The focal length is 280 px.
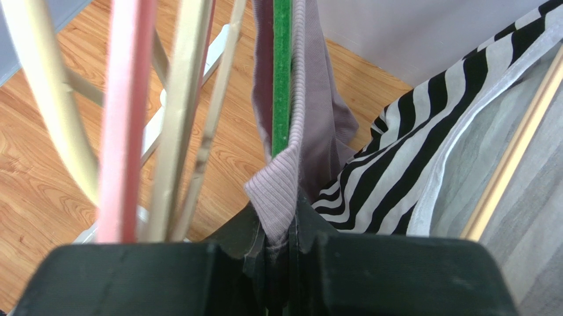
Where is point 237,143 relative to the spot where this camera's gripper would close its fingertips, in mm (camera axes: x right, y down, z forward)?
(-73, -42, 369)

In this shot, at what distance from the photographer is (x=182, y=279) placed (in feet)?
0.102

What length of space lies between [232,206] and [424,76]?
1.444ft

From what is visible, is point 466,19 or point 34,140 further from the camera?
point 34,140

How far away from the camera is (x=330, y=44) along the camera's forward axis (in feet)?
1.950

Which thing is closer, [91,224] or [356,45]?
[91,224]

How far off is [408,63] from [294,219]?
21.64 inches

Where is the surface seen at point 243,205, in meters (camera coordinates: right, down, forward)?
(-0.059, 0.083, 0.490)

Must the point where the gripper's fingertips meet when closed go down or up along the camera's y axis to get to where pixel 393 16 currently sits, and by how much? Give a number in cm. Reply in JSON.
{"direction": "up", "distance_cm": 25.6}

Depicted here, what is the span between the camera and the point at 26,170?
47.1 centimetres

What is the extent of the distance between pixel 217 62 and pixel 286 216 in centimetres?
51.4

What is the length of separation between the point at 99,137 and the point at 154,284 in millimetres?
559

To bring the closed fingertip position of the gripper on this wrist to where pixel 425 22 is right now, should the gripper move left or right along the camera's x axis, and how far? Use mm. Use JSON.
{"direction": "right", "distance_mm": 240}

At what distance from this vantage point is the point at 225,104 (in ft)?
1.762

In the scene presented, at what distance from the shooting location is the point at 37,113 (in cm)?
49.9

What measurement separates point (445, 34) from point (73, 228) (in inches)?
26.74

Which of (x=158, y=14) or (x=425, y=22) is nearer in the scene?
(x=425, y=22)

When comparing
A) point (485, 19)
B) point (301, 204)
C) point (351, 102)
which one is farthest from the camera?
point (351, 102)

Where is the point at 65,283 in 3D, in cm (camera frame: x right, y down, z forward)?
(-2.4, 1.4, 3.1)

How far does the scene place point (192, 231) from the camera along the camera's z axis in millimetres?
471

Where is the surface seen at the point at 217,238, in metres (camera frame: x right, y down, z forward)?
(-0.016, 0.022, 0.077)

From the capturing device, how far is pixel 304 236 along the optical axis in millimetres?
79

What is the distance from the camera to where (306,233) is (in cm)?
8.2

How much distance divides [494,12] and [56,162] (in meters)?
0.715

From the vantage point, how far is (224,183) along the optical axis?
19.55 inches

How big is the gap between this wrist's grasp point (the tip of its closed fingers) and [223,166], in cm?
36.7

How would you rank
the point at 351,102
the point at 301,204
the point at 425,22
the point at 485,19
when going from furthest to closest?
the point at 351,102, the point at 425,22, the point at 485,19, the point at 301,204
